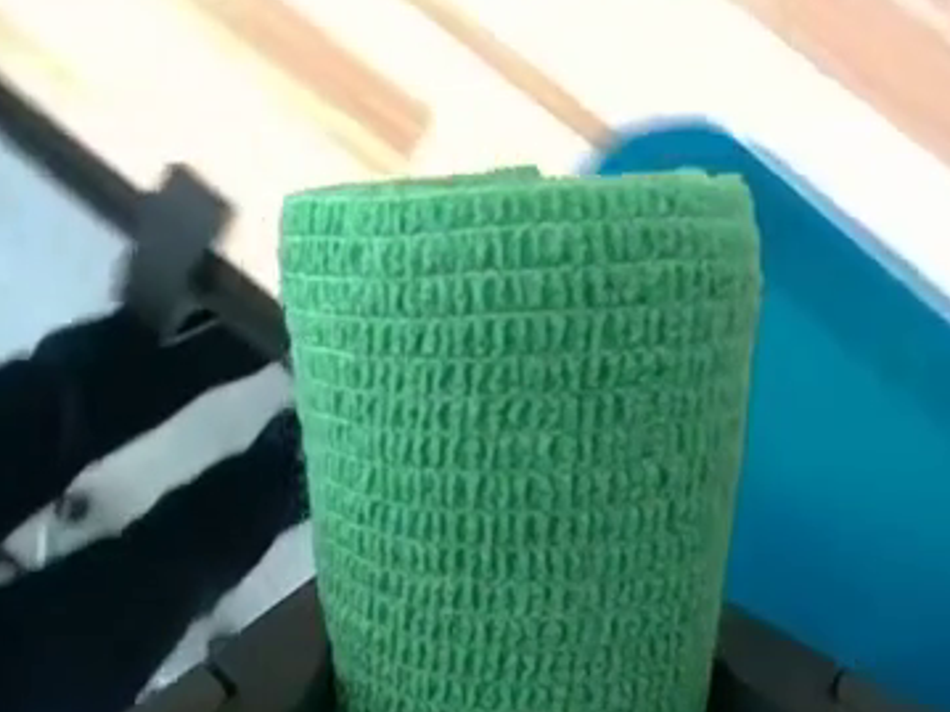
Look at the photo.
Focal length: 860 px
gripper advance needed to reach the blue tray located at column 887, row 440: 4 in
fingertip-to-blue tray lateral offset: Right: 4 in
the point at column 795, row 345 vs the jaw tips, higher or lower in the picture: Higher
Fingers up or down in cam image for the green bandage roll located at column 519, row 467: Up
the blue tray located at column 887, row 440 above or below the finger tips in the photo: Above
